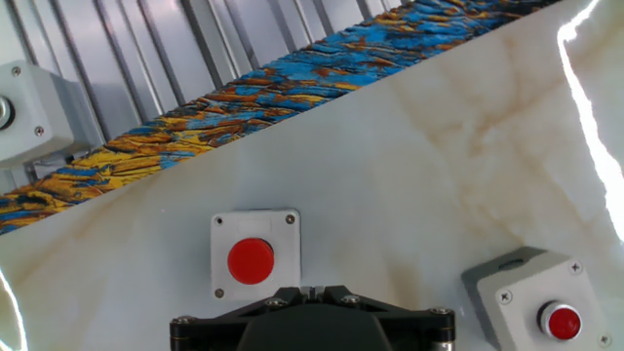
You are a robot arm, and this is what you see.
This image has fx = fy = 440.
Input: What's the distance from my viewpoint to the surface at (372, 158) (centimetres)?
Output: Close to 43.0 centimetres.
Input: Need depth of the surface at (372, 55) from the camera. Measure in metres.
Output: The depth is 0.433 metres.
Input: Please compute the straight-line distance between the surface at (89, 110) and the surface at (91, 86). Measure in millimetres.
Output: About 24 millimetres.
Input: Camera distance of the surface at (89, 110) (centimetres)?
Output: It's 43.1 centimetres away.
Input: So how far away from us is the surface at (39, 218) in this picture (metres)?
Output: It's roughly 0.425 metres from the lens.
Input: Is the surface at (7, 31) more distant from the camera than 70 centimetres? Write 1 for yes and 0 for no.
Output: 0
